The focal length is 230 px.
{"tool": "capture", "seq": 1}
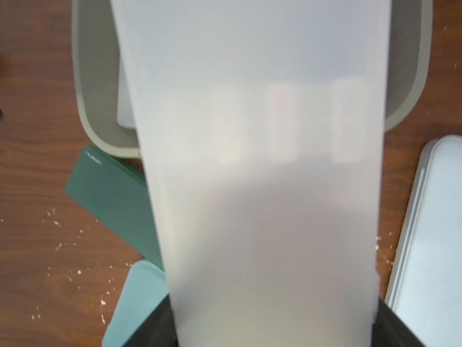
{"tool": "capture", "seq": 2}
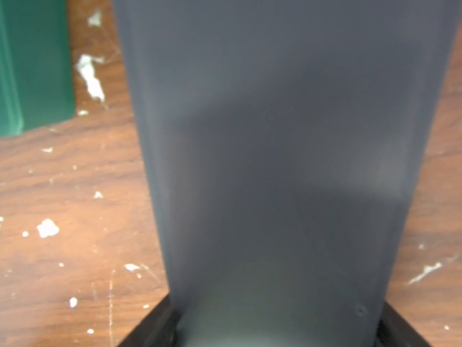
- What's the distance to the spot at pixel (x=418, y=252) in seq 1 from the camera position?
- 19.9 cm
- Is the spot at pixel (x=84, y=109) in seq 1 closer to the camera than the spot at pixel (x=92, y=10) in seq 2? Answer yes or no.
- no
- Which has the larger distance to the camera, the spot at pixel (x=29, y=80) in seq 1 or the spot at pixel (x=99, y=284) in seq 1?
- the spot at pixel (x=29, y=80) in seq 1
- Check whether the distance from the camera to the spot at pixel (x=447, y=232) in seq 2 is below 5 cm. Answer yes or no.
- no
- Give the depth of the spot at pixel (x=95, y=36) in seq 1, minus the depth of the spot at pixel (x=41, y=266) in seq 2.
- 15.7 cm
